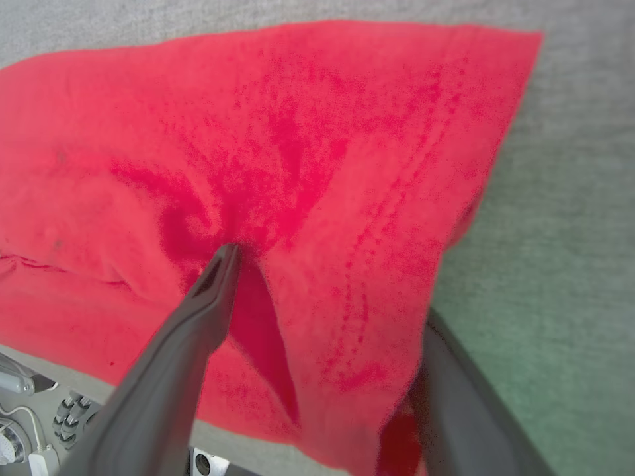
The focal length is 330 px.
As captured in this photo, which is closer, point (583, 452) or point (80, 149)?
point (583, 452)

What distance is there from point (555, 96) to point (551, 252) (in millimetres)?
34

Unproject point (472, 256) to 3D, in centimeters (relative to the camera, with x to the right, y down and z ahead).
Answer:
(3.9, 0.4, 8.2)

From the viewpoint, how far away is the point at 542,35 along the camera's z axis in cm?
6.4

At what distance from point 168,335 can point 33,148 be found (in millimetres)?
141

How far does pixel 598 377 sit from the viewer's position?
0.246 feet

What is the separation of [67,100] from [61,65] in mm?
15

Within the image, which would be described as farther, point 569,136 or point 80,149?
point 80,149

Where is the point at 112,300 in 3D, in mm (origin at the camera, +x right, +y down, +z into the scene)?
(-91, 28, 138)

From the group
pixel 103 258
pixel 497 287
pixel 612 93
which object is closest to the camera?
pixel 612 93

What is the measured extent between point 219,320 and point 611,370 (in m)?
0.09

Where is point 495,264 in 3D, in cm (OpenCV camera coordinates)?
(4.3, 0.6, 8.0)

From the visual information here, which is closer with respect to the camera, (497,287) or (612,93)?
(612,93)

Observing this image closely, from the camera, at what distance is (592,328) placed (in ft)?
0.24

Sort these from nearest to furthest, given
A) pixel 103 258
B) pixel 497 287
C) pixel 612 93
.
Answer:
pixel 612 93
pixel 497 287
pixel 103 258

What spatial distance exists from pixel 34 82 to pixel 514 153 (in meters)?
0.19

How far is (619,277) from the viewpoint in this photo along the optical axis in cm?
6.9

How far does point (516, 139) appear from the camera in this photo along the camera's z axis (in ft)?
0.23

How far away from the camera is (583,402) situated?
3.04 inches

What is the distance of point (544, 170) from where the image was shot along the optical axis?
0.231 feet

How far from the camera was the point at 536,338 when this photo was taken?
80 millimetres

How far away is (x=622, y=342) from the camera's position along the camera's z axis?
71 millimetres
